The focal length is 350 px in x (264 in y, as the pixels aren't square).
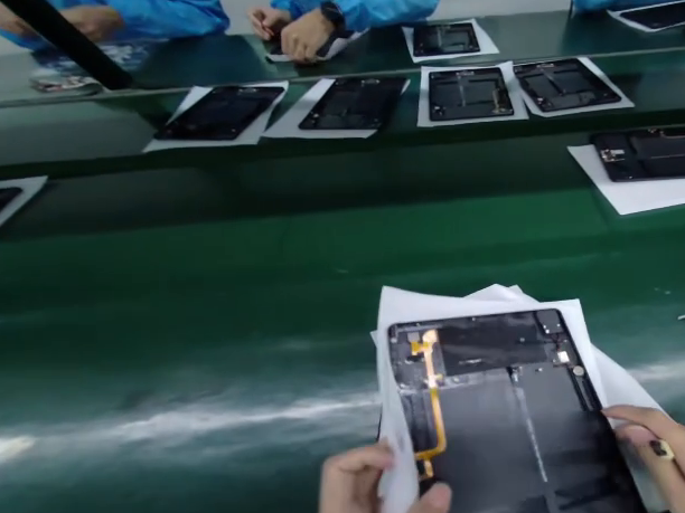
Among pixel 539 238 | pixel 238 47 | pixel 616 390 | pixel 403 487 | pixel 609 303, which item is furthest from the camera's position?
pixel 238 47

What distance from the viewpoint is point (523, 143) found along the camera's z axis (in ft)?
1.68

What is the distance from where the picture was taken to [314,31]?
2.729 ft

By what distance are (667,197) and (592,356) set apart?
0.31 metres

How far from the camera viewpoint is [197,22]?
1137 mm

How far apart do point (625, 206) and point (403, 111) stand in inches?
18.55

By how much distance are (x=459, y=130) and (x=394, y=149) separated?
123 millimetres

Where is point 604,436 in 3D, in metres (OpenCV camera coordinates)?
(0.187, 0.186, 0.212)

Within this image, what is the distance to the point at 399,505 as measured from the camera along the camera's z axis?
0.21 m

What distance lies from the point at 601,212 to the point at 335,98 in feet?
2.01

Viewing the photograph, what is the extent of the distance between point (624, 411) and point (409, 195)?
0.42 metres

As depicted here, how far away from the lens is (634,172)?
391 mm

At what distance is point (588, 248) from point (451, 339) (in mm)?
229

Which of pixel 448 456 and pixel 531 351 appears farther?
pixel 531 351

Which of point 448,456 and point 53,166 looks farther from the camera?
point 53,166

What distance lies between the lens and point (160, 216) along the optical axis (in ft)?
2.05

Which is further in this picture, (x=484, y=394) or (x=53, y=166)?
(x=53, y=166)

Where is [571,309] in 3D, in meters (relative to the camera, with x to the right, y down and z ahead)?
(0.217, 0.073, 0.296)

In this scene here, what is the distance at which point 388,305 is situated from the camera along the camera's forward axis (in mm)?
298

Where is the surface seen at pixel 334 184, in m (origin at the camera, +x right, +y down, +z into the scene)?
(-0.008, -0.143, 0.578)

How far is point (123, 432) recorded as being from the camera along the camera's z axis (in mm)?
432

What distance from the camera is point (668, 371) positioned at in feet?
0.78

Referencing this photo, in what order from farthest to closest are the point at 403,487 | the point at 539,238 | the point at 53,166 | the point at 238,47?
the point at 238,47 → the point at 53,166 → the point at 539,238 → the point at 403,487
